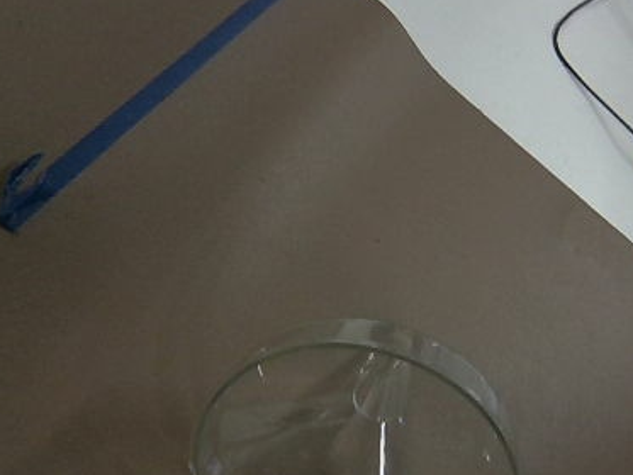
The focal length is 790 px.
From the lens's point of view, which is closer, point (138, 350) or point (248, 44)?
point (138, 350)

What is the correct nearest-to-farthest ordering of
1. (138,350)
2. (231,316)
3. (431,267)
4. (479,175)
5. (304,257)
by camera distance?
(138,350), (231,316), (304,257), (431,267), (479,175)

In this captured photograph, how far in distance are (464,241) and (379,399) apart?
0.098m

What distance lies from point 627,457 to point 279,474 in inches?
7.12

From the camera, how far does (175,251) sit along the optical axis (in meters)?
0.330

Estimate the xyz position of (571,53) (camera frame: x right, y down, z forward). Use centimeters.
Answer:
(21.2, -15.4, 64.5)

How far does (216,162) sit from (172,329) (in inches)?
3.19

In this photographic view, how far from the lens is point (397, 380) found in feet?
1.133

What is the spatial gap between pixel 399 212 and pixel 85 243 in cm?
14.7

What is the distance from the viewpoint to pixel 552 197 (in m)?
0.425

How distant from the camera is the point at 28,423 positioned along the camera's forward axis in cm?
28.3

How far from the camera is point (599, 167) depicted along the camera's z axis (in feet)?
1.979

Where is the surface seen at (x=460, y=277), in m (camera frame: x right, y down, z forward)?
(0.071, 0.020, 0.381)

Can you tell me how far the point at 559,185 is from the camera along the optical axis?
1.414 feet

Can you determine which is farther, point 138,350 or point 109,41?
point 109,41

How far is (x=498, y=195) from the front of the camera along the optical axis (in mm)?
411

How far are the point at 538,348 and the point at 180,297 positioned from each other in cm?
17.7

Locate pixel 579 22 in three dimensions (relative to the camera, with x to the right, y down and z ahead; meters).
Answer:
(0.226, -0.185, 0.667)

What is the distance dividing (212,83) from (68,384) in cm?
15.3

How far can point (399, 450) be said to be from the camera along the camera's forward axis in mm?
333

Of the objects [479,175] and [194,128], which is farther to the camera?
[479,175]

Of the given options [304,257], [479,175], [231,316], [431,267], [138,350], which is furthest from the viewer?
[479,175]

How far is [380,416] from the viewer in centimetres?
33.6
